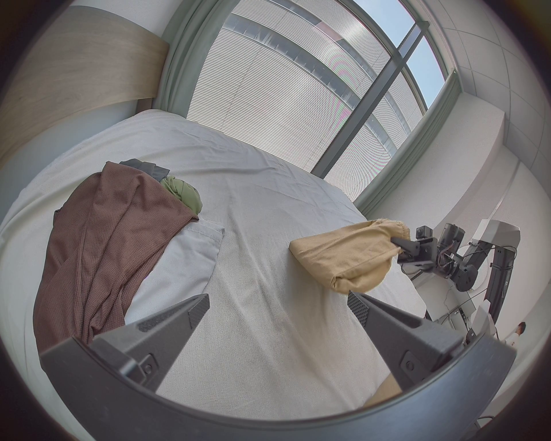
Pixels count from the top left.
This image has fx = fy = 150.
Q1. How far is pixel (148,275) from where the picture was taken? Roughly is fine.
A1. 17 centimeters

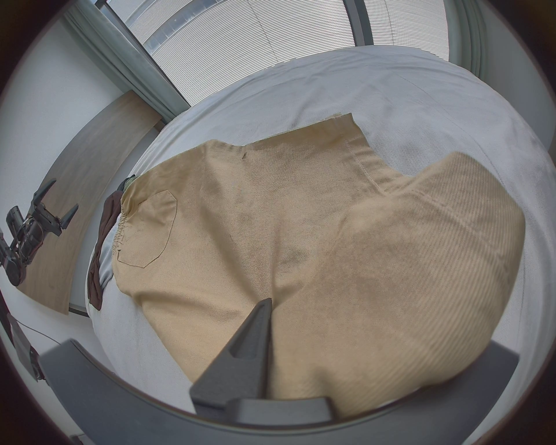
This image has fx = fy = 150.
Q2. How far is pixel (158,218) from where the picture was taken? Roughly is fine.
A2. 20 centimeters

